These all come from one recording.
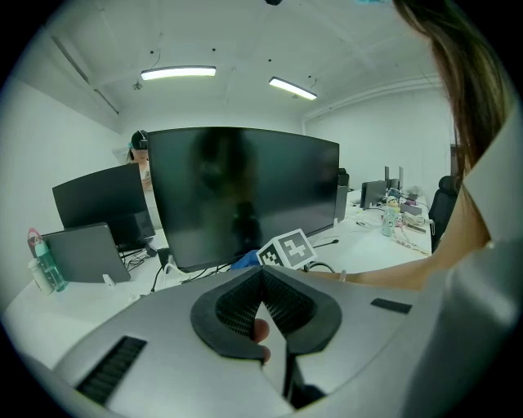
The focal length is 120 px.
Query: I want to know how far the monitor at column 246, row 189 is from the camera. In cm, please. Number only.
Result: 31
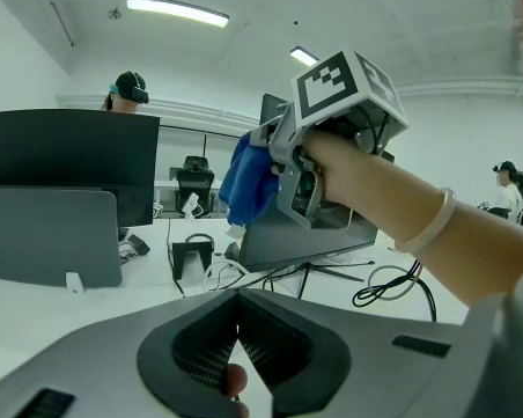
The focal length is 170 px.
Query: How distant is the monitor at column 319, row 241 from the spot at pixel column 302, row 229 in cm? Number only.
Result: 9
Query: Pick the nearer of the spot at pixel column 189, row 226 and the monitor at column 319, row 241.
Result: monitor at column 319, row 241
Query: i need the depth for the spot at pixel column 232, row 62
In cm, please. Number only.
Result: 261
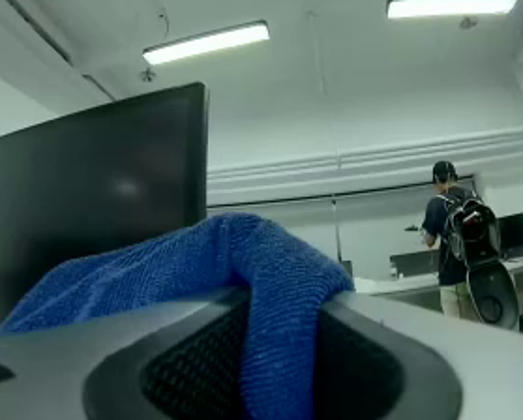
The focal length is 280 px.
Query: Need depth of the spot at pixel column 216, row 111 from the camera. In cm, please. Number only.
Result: 338
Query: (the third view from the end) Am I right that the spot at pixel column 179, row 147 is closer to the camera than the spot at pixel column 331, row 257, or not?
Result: yep
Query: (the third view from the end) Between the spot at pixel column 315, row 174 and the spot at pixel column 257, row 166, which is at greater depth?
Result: spot at pixel column 315, row 174
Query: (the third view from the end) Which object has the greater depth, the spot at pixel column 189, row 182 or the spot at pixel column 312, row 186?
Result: spot at pixel column 312, row 186
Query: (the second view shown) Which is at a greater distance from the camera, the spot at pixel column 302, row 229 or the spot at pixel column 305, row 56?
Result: spot at pixel column 305, row 56
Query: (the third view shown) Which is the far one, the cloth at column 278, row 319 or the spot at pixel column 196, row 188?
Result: spot at pixel column 196, row 188
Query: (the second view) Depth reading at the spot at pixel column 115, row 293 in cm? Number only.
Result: 32
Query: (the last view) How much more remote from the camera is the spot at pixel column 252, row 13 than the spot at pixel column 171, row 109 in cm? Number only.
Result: 209
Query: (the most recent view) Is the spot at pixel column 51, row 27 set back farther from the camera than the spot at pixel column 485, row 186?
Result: nope
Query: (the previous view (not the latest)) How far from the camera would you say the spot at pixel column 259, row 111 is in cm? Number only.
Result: 316
